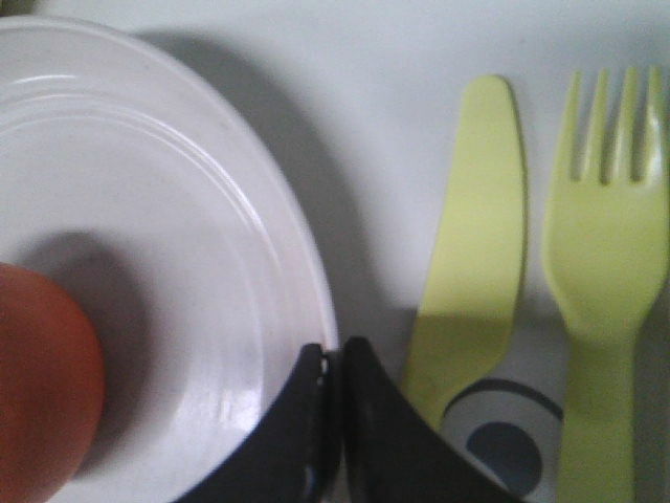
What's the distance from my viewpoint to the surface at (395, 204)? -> Approx. 5.4 inches
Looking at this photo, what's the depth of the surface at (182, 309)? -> Approx. 5.9 inches
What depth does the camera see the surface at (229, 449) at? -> Approx. 5.6 inches
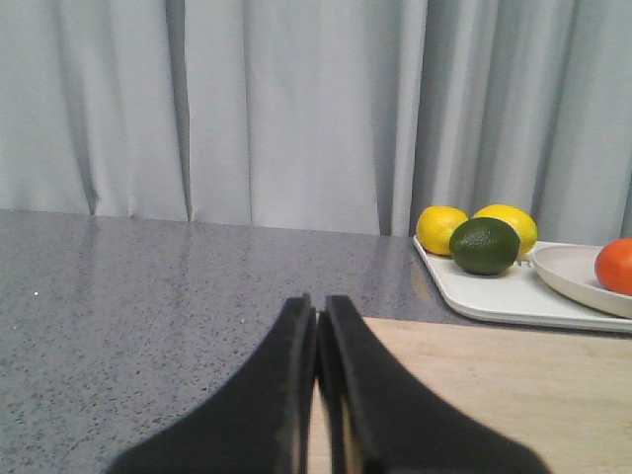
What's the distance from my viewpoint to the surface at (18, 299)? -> Approx. 16.6 inches
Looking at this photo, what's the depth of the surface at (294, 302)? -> Approx. 4.6 inches
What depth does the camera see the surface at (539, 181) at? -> Approx. 29.1 inches
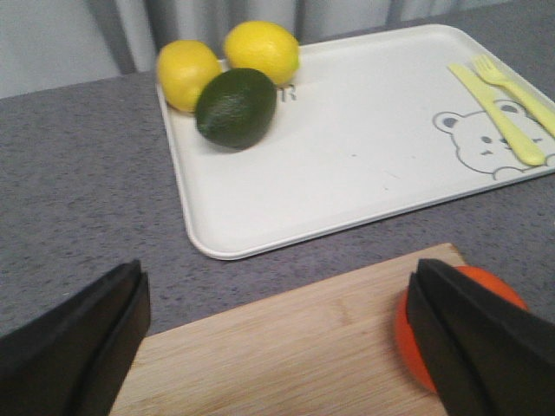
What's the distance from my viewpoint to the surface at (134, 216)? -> Approx. 13.9 inches
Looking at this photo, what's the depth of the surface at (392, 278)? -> Approx. 11.6 inches
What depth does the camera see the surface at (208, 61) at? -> Approx. 16.1 inches
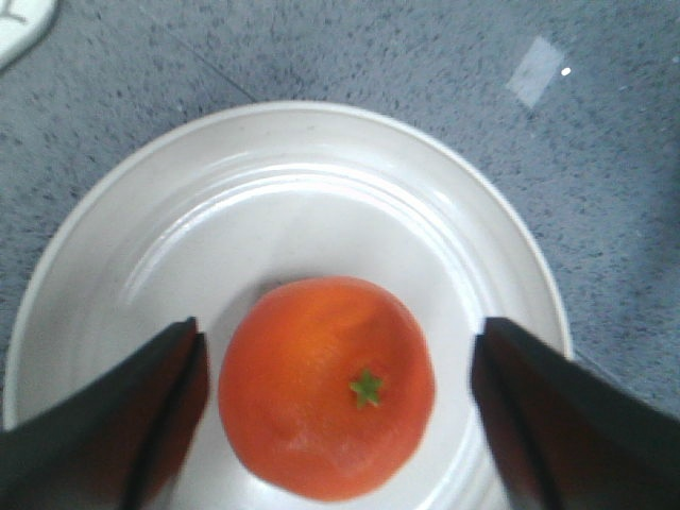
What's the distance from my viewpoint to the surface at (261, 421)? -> Approx. 5.8 inches
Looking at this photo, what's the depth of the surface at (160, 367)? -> Approx. 3.6 inches
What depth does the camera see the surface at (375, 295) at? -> Approx. 6.5 inches
